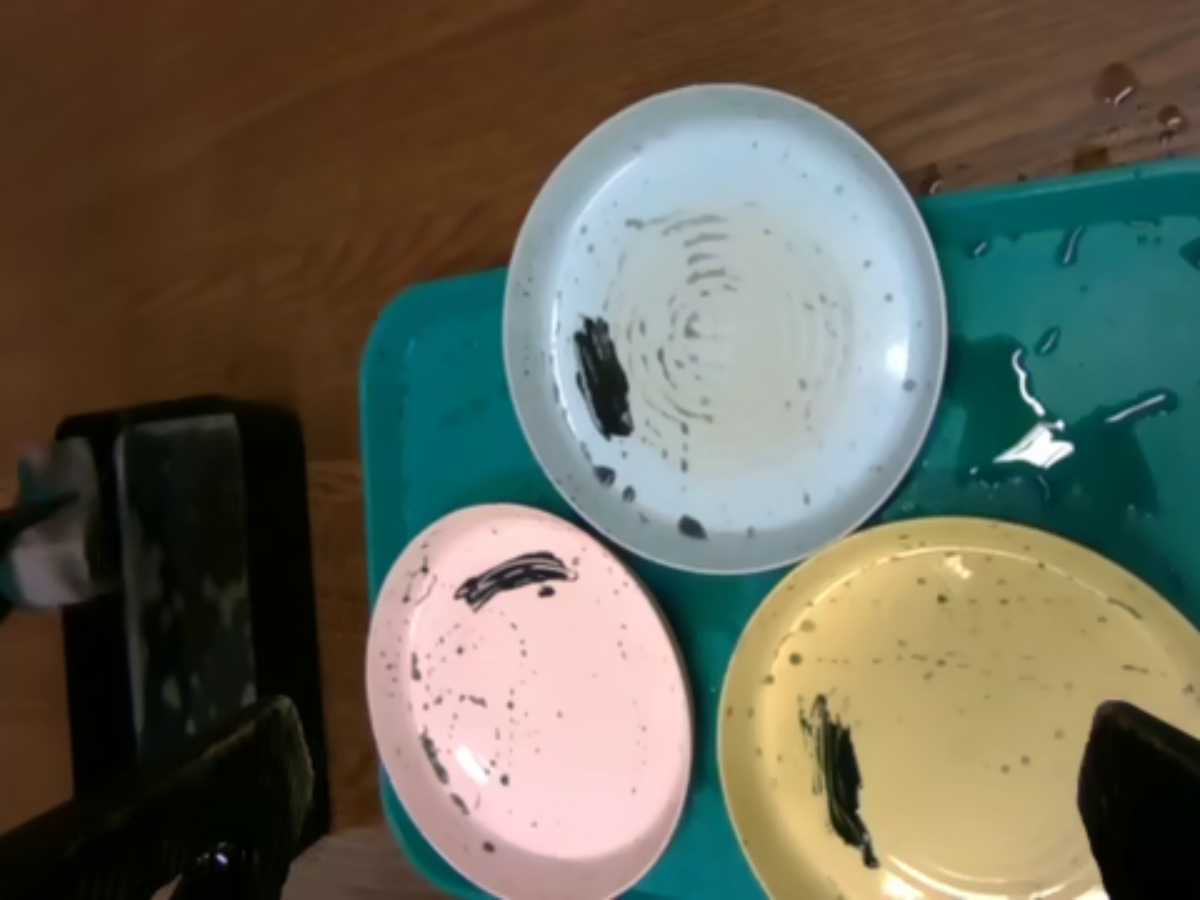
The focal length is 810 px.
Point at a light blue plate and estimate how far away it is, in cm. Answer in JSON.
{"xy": [728, 326], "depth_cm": 32.6}
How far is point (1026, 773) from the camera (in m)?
0.289
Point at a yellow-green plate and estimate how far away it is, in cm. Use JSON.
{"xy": [996, 713], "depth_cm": 29.4}
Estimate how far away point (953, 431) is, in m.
0.301
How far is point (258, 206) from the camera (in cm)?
48.2
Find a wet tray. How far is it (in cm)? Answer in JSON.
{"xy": [1148, 326], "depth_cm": 27.2}
